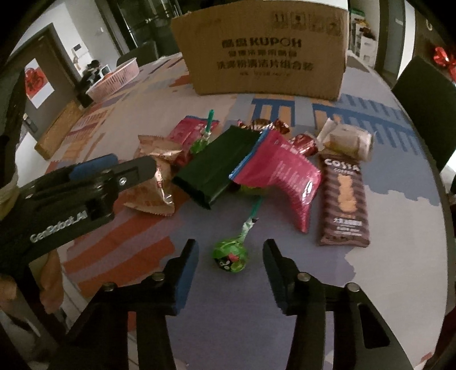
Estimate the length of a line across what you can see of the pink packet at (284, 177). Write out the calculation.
True size ≈ 5.9 cm
Edge pixels: (250, 152), (313, 198)
Size in the image = √((313 − 250)² + (198 − 152)²) = 78 px
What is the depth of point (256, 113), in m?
0.21
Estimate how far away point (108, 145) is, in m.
0.27
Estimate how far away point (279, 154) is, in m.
0.12
